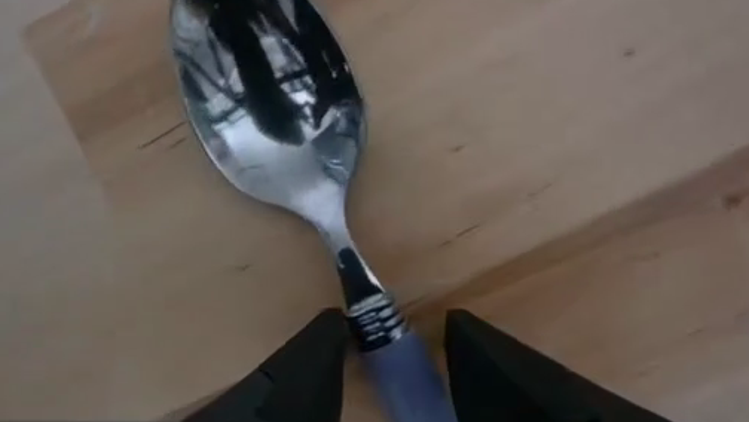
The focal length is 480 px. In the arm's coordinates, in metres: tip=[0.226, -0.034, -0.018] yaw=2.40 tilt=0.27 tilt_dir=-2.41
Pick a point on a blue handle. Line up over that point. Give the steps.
Blue handle: pixel (401, 367)
Where the gripper would land: (401, 335)
Error right in the picture ~ -0.002 m
Error up in the picture ~ -0.003 m
Picture right, in the arm's axes = (cos(yaw), sin(yaw)) = (cos(2.40), sin(2.40)) = (-0.737, 0.675)
Picture up, in the arm's axes = (-sin(yaw), cos(yaw)) = (-0.675, -0.737)
Move = error right * picture right + error up * picture up = -0.002 * (-0.737, 0.675) + (-0.003) * (-0.675, -0.737) = (0.003, 0.001) m
New position = tip + move = (0.226, -0.034) + (0.003, 0.001) = (0.229, -0.033) m
Distance to move = sqrt(0.003**2 + 0.001**2) = 0.003 m
Lined up to begin with (within 0.02 m)? 0.003 < 0.02, so yes
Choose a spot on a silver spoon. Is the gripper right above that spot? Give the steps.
Silver spoon: pixel (272, 100)
Where the gripper would land: (401, 335)
Error right in the picture ~ -0.025 m
Error up in the picture ~ 0.050 m
Picture right, in the arm's axes = (cos(yaw), sin(yaw)) = (cos(2.40), sin(2.40)) = (-0.737, 0.675)
Picture up, in the arm's axes = (-sin(yaw), cos(yaw)) = (-0.675, -0.737)
Move = error right * picture right + error up * picture up = -0.025 * (-0.737, 0.675) + 0.050 * (-0.675, -0.737) = (-0.015, -0.054) m
New position = tip + move = (0.226, -0.034) + (-0.015, -0.054) = (0.211, -0.088) m
Distance to move = sqrt((-0.015)**2 + (-0.054)**2) = 0.056 m
Lined up (within 0.02 m)? 0.056 >= 0.02, so no
